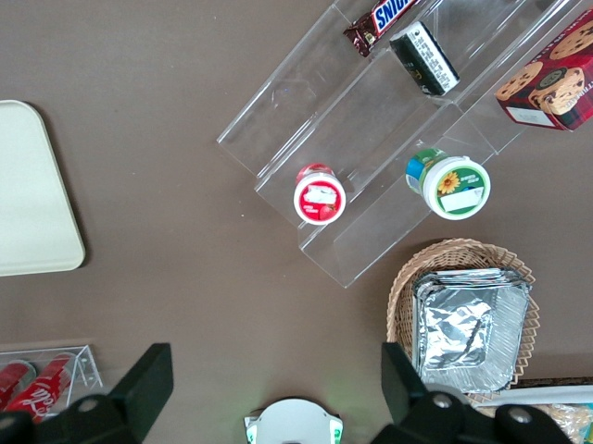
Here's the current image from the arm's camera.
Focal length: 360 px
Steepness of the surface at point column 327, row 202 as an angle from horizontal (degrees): 4°
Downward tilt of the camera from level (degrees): 71°
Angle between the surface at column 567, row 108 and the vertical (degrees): 90°
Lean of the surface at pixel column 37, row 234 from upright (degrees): 90°
